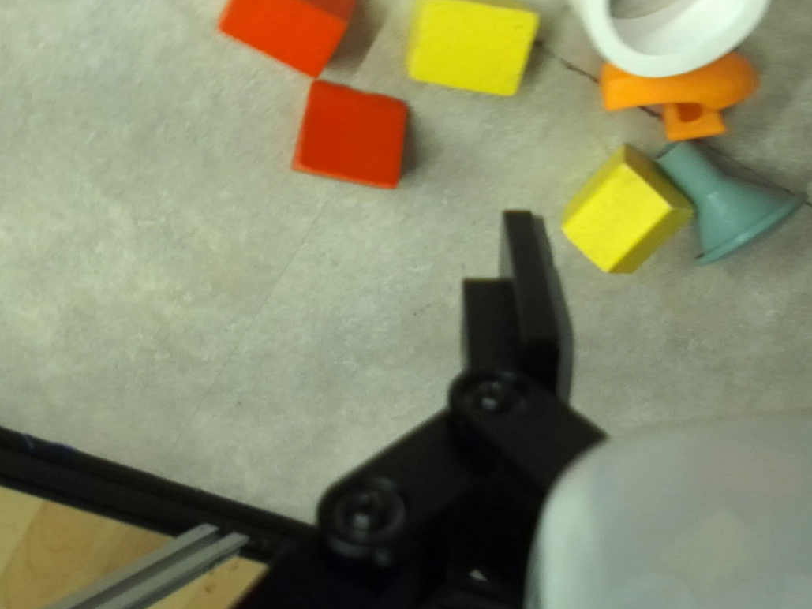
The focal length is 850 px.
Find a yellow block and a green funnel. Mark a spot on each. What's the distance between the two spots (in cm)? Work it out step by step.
Yellow block: at (473, 28), depth: about 29.8 cm
Green funnel: at (741, 208), depth: about 35.1 cm
Offset across the image: about 13.0 cm
Depth offset = 35.1 - 29.8 = 5.3 cm
Total distance = sqrt(offset across the image^2 + depth offset^2) = sqrt(13.0^2 + 5.3^2) = 14.0 cm
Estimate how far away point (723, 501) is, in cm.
7.4
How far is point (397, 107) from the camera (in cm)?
34.5
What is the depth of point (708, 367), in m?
0.444
